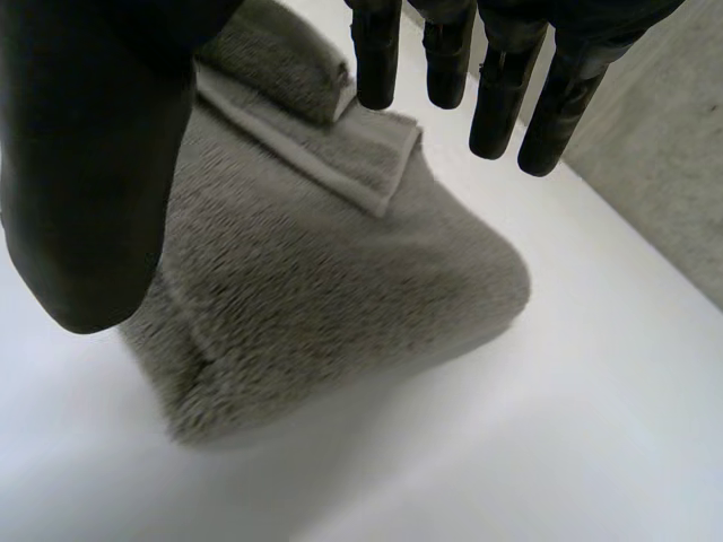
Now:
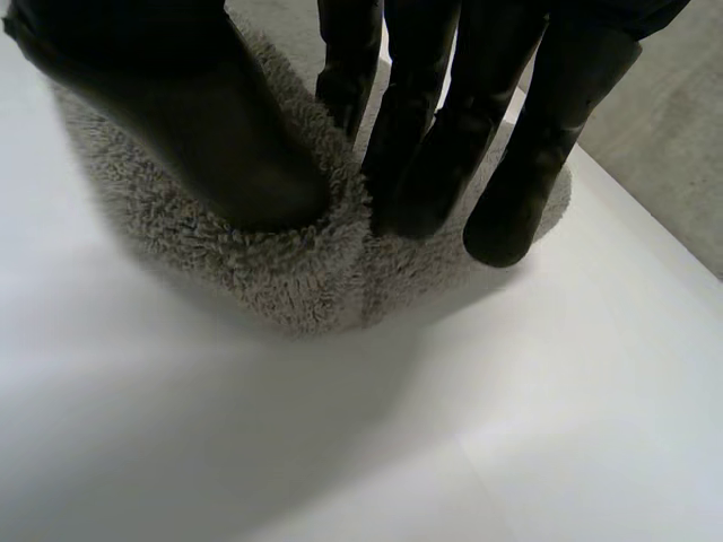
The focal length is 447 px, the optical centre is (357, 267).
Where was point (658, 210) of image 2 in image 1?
[618, 203]
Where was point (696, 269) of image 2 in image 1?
[653, 260]
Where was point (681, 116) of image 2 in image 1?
[636, 113]
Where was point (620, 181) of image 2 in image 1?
[583, 175]
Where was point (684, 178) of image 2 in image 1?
[641, 173]
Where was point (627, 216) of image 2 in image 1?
[586, 214]
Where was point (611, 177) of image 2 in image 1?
[575, 173]
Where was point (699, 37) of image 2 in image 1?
[649, 37]
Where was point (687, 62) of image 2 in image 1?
[639, 61]
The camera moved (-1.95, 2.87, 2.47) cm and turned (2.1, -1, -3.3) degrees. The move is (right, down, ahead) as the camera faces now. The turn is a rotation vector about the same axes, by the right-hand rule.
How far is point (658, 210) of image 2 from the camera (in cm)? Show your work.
In image 1: (618, 203)
Lens distortion: small
Corrected for the turn = (618, 203) rotated by (-2.1, 1, 3.3) degrees = (630, 234)
Disparity in x = 630 - 658 = -28 px
Pixels from centre = 630 - 357 = 273 px
Depth = (focal length × move right - pixels from centre × move ahead) / disparity = (447 × (-1.95) - 273 × 2.47) / (-28) = (-871.65 - 674.31) / (-28) = -1545.96 / (-28) = 55.2 cm
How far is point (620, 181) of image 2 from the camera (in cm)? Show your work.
In image 1: (583, 175)
Lens distortion: small
Corrected for the turn = (583, 175) rotated by (-2.1, 1, 3.3) degrees = (596, 205)
Disparity in x = 596 - 620 = -24 px
Pixels from centre = 596 - 357 = 239 px
Depth = (focal length × move right - pixels from centre × move ahead) / disparity = (447 × (-1.95) - 239 × 2.47) / (-24) = (-871.65 - 590.33) / (-24) = -1461.98 / (-24) = 60.9 cm
